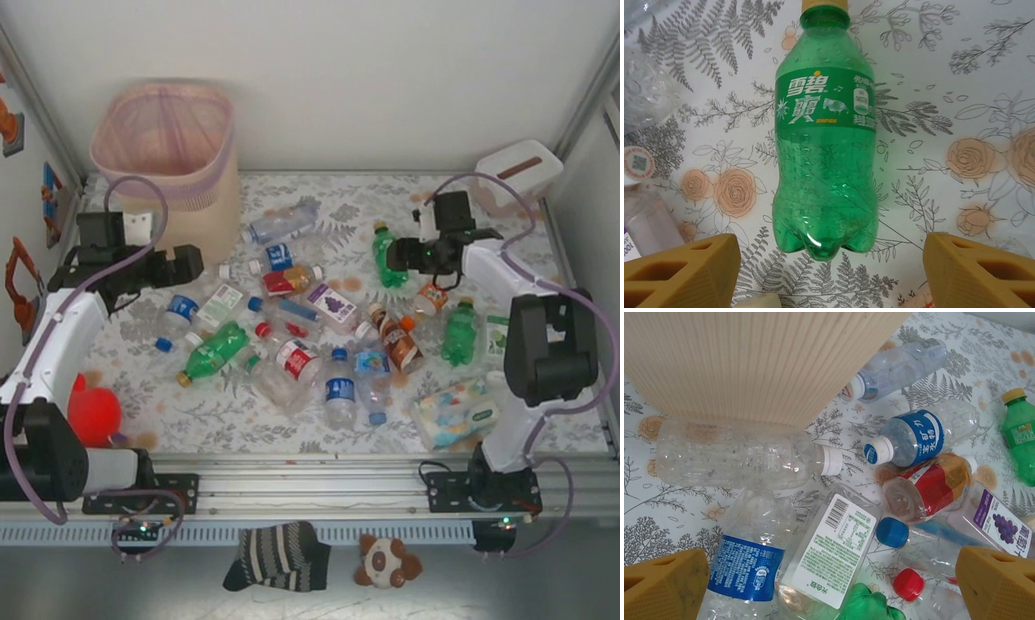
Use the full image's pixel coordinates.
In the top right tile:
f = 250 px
farther from viewpoint the green Sprite bottle located at (824, 154) vs the spot at (665, 152): the spot at (665, 152)
the spot at (702, 265) vs the spot at (750, 262) farther: the spot at (750, 262)
far object the spot at (843, 184) vs the spot at (926, 19): the spot at (926, 19)
the spot at (1017, 162) depth: 154 mm
the spot at (828, 216) distance from lens: 127 mm
measured distance the green Sprite bottle located at (824, 154) to the spot at (665, 152): 177 mm
